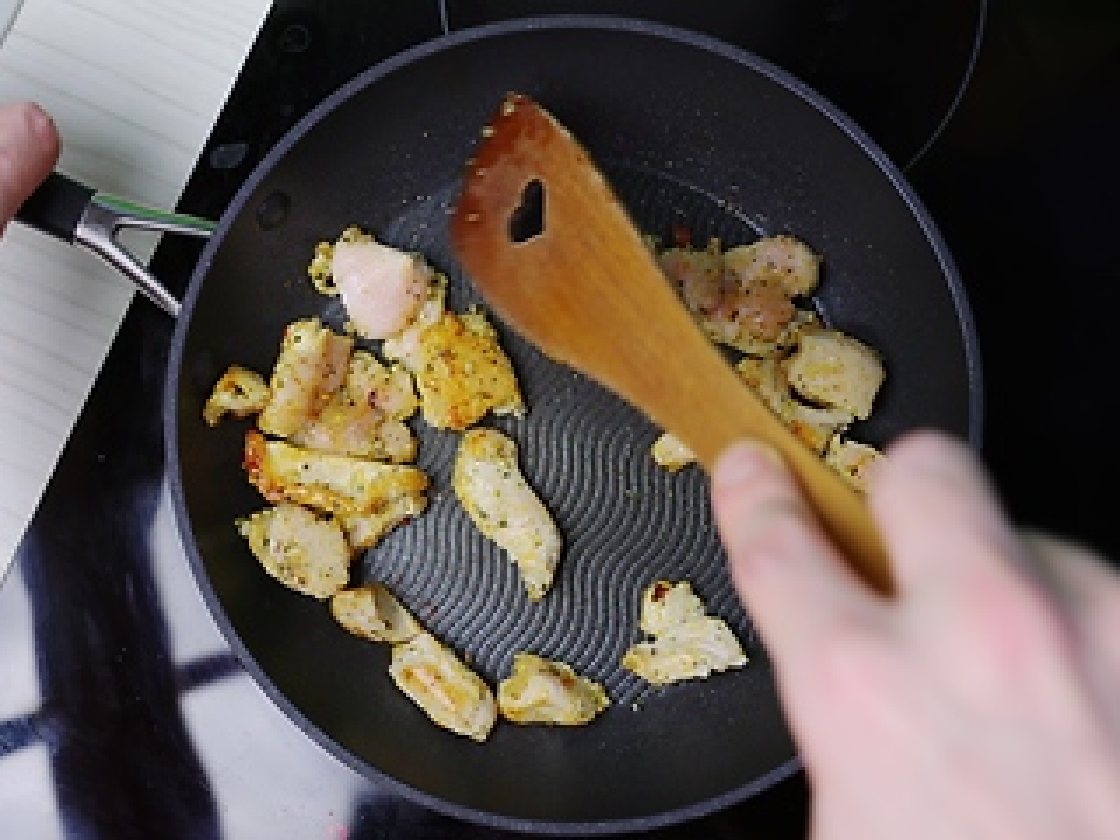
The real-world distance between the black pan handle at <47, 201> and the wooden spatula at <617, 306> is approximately 177 mm.
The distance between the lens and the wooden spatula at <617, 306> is 762 mm.
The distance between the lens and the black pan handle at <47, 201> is 755 mm.
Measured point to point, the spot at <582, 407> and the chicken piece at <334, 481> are 94 mm apart.
